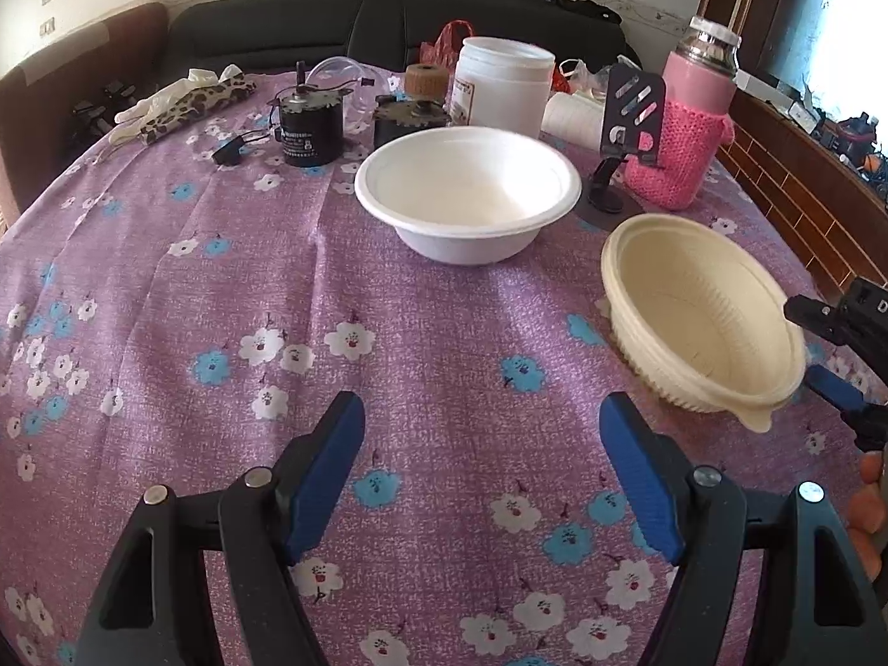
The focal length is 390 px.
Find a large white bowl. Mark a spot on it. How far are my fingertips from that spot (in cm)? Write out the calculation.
Where the fingertips would meet: at (482, 394), depth ≈ 13.1 cm
Large white bowl: at (468, 195), depth ≈ 27.3 cm
Ahead = object depth − fingertip depth = 27.3 − 13.1 = 14.2 cm
Right of the fingertips ≈ -1.1 cm
Down from the fingertips ≈ -10.4 cm
Total distance = √(ahead² + right² + down²) = √(14.2² + (-1.1)² + (-10.4)²) = 17.6 cm
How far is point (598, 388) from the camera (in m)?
0.183
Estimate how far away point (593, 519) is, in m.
0.148
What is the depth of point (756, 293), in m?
0.224
